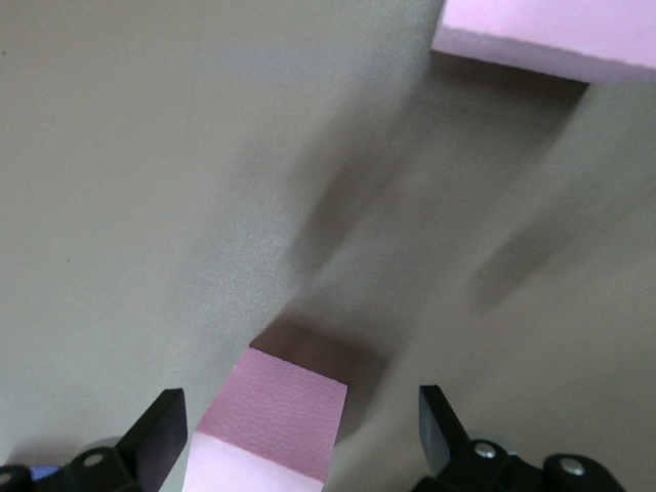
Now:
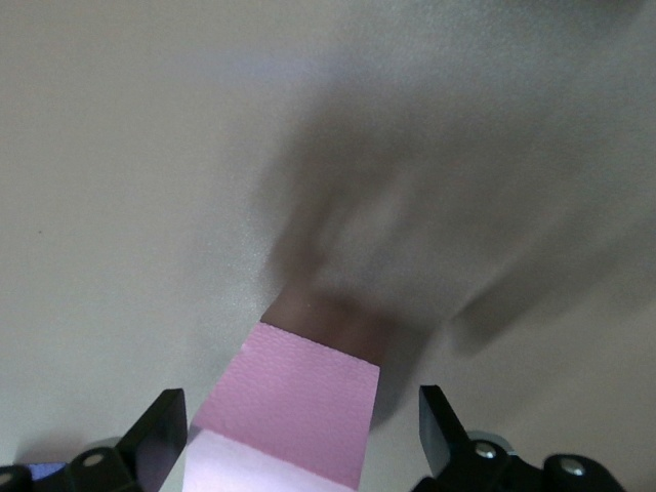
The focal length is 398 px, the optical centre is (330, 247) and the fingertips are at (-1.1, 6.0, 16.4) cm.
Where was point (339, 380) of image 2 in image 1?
[314, 396]
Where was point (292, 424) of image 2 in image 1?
[277, 433]
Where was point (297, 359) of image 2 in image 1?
[279, 378]
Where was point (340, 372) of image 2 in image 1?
[315, 389]
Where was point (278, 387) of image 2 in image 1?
[264, 402]
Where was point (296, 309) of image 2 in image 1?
[279, 338]
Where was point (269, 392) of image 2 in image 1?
[256, 405]
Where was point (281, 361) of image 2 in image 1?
[266, 380]
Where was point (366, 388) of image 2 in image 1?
[335, 403]
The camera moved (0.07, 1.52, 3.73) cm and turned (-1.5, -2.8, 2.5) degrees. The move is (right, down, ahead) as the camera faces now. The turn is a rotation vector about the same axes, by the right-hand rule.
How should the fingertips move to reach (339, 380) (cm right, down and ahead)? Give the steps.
In image 1: (314, 396)
Lens distortion: small
Corrected for the turn = (314, 396) rotated by (1.5, 2.8, -2.5) degrees = (340, 384)
Disparity in y = 384 - 380 = 4 px, too small to triangulate
Estimated depth: about 16.1 cm
Right of the camera = (x - centre x) * depth / focal length = (339 - 330) * 16.1 / 398 = 0.4 cm
Down from the camera = (y - centre y) * depth / focal length = (380 - 247) * 16.1 / 398 = 5.4 cm
From the fingertips = (right, down, depth) - fingertips = (0.4, 5.4, 16.1) - (-1.1, 6.0, 16.4) = (1.5, -0.6, -0.3) cm
Between the fingers? yes
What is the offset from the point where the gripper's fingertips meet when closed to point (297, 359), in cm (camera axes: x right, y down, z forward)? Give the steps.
In image 1: (279, 378)
Lens distortion: small
Corrected for the turn = (279, 378) rotated by (1.5, 2.8, -2.5) degrees = (304, 368)
Disparity in y = 368 - 359 = 9 px, too small to triangulate
Estimated depth: about 16.7 cm
Right of the camera = (x - centre x) * depth / focal length = (297 - 330) * 16.7 / 398 = -1.4 cm
Down from the camera = (y - centre y) * depth / focal length = (359 - 247) * 16.7 / 398 = 4.7 cm
From the fingertips = (right, down, depth) - fingertips = (-1.4, 4.7, 16.7) - (-1.1, 6.0, 16.4) = (-0.3, -1.3, 0.3) cm
Between the fingers? maybe
